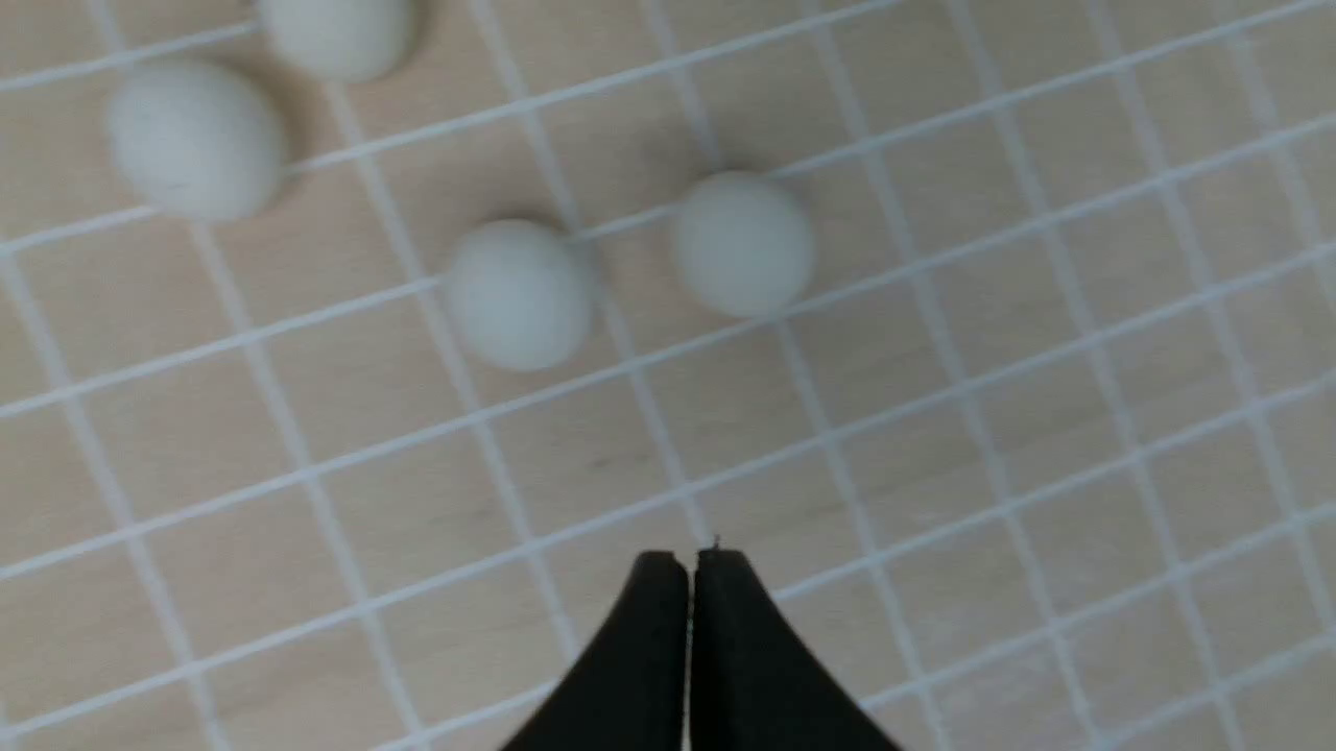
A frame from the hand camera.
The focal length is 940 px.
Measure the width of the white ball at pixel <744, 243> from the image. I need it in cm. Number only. 4
